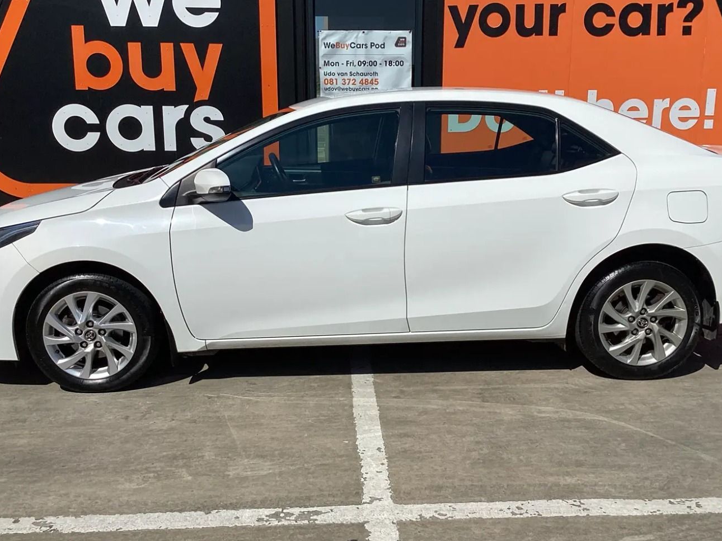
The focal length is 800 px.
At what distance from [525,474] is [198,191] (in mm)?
2217

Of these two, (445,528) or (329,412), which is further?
(329,412)

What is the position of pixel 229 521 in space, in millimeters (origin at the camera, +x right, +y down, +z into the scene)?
(-536, 1026, 3257)

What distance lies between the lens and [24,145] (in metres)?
6.84

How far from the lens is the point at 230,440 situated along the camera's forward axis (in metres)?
4.01

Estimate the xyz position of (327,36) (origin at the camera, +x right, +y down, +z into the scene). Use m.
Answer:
(-0.29, -2.01, 6.93)

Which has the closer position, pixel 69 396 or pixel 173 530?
pixel 173 530

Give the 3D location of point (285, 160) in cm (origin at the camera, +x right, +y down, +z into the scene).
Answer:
(-43, -63, 457)

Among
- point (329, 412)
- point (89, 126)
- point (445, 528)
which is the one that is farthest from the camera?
point (89, 126)

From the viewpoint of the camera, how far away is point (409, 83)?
7.07 m

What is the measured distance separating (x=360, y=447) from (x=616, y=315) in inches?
69.1

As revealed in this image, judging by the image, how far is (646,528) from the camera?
3176mm

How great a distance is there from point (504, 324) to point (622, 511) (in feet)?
4.95

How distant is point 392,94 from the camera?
187 inches

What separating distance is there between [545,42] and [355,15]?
166 cm

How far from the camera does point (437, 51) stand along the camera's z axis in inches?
273

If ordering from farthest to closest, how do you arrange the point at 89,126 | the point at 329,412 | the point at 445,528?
1. the point at 89,126
2. the point at 329,412
3. the point at 445,528

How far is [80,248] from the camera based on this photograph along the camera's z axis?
437cm

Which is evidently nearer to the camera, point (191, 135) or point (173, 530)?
point (173, 530)

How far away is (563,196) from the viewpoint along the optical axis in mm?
4508

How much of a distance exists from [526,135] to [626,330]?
128cm

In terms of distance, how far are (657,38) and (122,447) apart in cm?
561

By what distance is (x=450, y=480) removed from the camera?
3.57 metres
